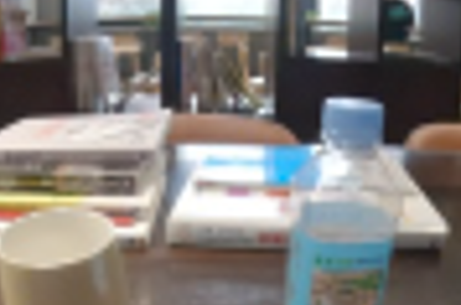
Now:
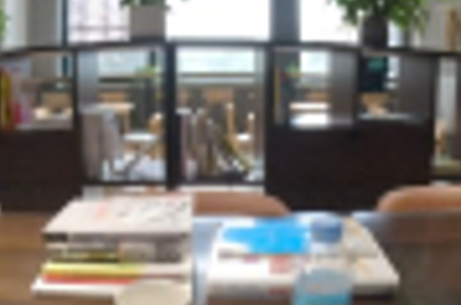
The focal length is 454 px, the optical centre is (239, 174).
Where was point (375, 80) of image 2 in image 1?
[397, 29]
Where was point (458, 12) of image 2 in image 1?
out of view
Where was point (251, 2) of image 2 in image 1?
out of view
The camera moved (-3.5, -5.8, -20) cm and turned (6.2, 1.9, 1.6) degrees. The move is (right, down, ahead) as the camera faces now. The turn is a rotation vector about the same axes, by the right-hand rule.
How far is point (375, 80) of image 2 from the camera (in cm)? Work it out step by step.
Same point in image 1: (397, 29)
Lens distortion: too large to triangulate
Depth by eye: about 519.2 cm
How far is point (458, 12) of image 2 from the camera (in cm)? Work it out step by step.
Same point in image 1: out of view, so can't triangulate
Depth by eye: about 189.0 cm
